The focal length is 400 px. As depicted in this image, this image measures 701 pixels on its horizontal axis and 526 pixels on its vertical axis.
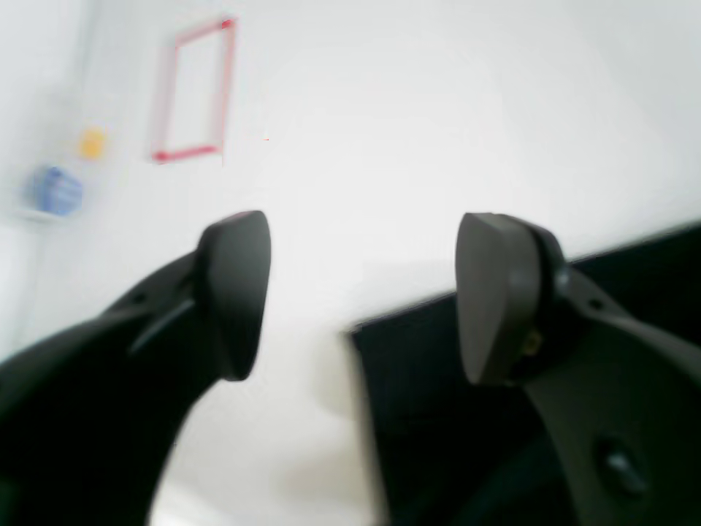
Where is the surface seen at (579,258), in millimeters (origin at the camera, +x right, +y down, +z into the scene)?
(142, -3, 238)

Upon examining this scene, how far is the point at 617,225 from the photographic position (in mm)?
233

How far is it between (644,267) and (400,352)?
0.159m

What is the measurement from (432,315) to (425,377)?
1.63 inches

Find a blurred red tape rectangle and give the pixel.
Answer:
(195, 88)

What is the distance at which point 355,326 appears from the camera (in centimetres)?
29.0

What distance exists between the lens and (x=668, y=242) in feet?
0.736

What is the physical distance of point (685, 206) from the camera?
0.222 meters

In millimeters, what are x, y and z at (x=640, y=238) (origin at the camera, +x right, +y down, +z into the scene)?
(174, -15, 228)

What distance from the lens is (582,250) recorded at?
23.8cm

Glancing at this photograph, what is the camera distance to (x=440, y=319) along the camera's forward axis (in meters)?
0.265

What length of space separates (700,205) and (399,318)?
19.3 cm

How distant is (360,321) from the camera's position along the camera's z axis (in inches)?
11.38

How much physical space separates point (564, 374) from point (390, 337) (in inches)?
7.98

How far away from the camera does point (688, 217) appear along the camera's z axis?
22.0 cm
